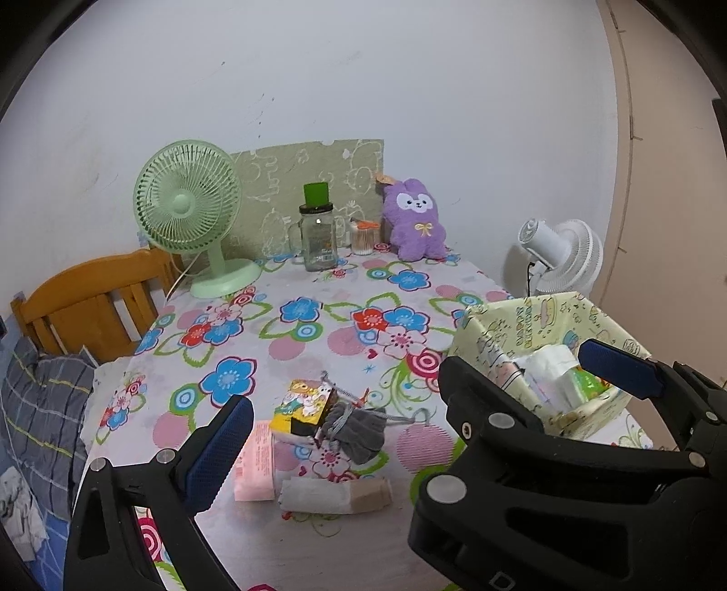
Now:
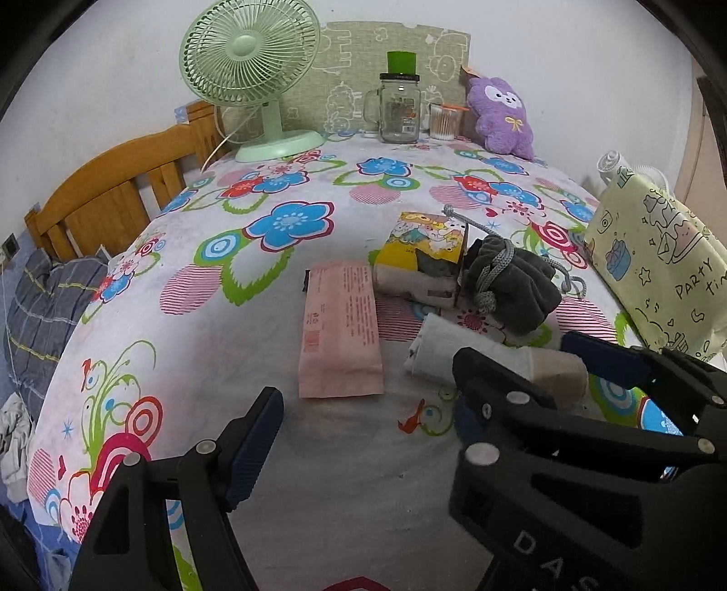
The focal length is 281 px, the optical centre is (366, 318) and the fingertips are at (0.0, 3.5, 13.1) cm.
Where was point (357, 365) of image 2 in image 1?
[261, 486]
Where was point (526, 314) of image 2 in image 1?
[359, 454]
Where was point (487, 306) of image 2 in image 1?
[335, 449]
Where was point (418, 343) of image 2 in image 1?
[282, 489]
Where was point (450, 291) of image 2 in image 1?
[312, 442]
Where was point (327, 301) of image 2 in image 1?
[246, 449]
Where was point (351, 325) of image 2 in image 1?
[258, 464]
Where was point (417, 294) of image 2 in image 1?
[296, 443]
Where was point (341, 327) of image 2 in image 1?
[253, 465]
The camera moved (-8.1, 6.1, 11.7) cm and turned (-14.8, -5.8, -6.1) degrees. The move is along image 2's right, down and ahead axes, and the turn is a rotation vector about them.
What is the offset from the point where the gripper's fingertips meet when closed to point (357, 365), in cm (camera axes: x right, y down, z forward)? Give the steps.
Same point in image 1: (261, 486)
Lens distortion: too large to triangulate
Depth ~ 12.9 cm
Right of the camera = (x - centre x) * depth / focal length = (357 - 366) * 12.9 / 281 = -0.4 cm
Down from the camera = (y - centre y) * depth / focal length = (365 - 318) * 12.9 / 281 = 2.2 cm
From the fingertips = (right, down, depth) - fingertips = (-0.4, 2.2, 12.9) - (0.0, 3.5, 13.1) = (-0.4, -1.3, -0.2) cm
Would the fingertips close on that exact spot? maybe
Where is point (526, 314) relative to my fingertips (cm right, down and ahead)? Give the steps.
Same point in image 1: (359, 454)
Lens distortion: too large to triangulate
Depth ~ 13.6 cm
Right of the camera ~ 8.8 cm
Down from the camera ~ -0.2 cm
From the fingertips = (right, down, depth) - fingertips = (8.8, -0.2, 13.6) - (0.0, 3.5, 13.1) = (8.8, -3.7, 0.5) cm
Would the fingertips close on that exact spot? no
